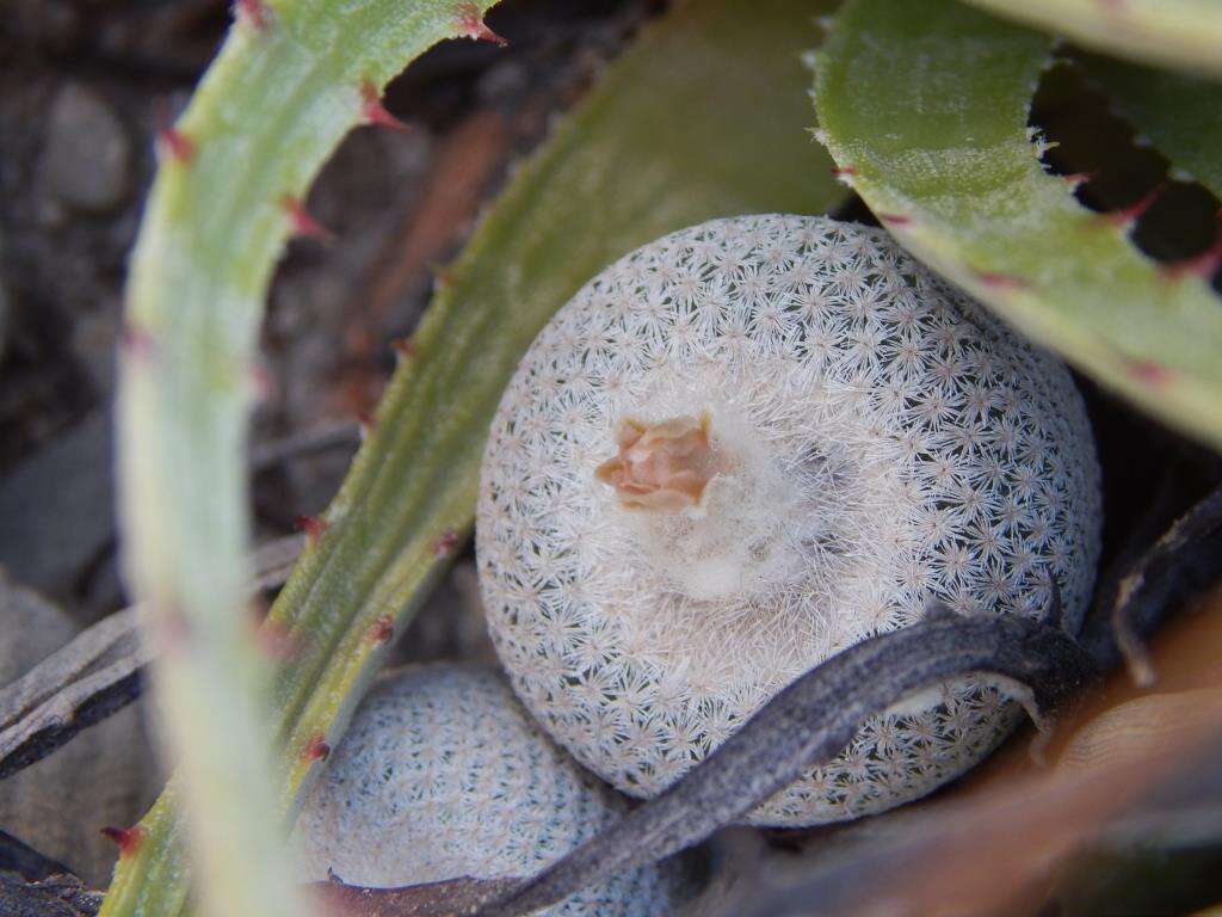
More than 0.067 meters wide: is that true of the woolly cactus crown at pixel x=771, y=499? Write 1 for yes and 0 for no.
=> 0
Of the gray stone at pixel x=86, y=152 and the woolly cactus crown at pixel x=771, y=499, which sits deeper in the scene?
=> the gray stone
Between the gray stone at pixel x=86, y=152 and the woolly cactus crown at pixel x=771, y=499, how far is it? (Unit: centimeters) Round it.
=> 6 centimeters
